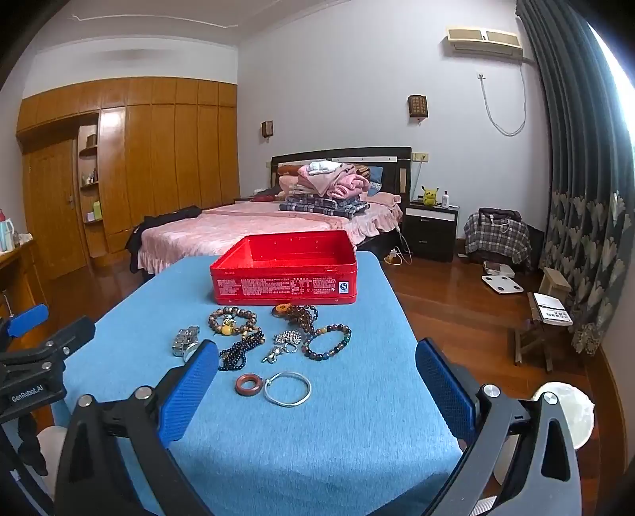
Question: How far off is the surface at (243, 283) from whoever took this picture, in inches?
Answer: It's about 15.0 in away.

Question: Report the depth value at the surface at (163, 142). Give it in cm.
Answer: I'd estimate 249.7 cm.

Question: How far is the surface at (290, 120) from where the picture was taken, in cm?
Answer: It's about 282.1 cm away.

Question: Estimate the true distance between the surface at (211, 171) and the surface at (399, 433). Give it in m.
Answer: That's roughly 3.930 m.

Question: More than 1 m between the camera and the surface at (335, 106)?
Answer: yes

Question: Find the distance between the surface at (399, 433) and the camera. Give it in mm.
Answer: Estimated at 169 mm.

